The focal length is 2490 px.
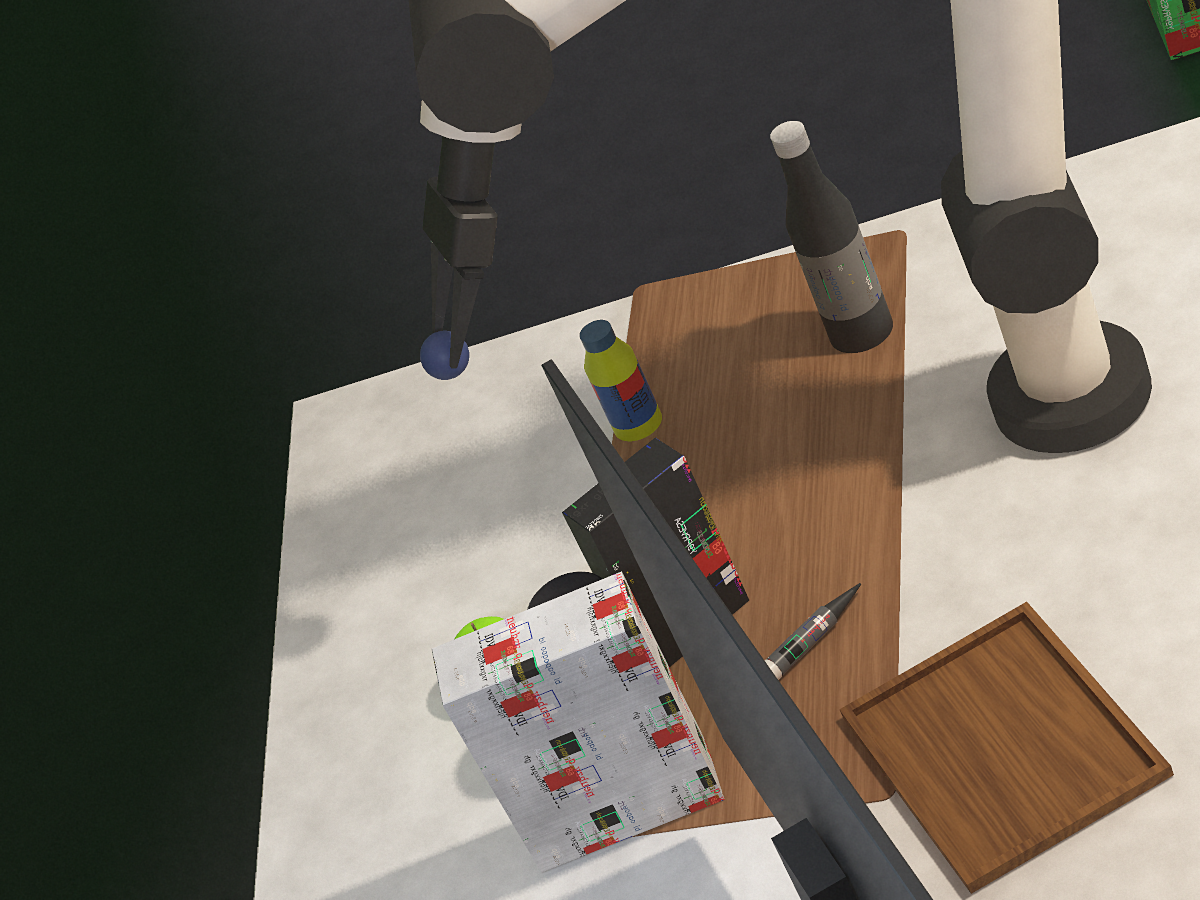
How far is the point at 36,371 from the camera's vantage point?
162.87 inches

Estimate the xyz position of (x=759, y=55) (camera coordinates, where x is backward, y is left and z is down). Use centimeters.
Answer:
(-406.6, -26.1, -64.5)

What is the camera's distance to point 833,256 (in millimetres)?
2173

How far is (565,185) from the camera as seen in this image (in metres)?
3.989

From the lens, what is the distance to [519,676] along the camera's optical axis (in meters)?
1.797

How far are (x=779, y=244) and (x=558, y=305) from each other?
349 mm

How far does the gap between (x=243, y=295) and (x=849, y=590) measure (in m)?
2.246

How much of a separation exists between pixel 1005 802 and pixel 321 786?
59.4cm

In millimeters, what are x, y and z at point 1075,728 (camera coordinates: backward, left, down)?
(-1842, -352, 206)

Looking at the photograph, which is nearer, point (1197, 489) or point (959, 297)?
point (1197, 489)

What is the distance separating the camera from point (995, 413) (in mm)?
2087

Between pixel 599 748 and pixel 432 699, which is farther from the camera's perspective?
pixel 432 699

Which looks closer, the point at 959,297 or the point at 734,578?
the point at 734,578

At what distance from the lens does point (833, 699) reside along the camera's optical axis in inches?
76.83

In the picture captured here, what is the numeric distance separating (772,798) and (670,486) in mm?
339

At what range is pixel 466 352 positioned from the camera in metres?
1.995

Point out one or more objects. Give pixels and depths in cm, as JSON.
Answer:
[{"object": "bottle", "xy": [619, 383], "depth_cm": 222.1}]

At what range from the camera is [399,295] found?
3927mm
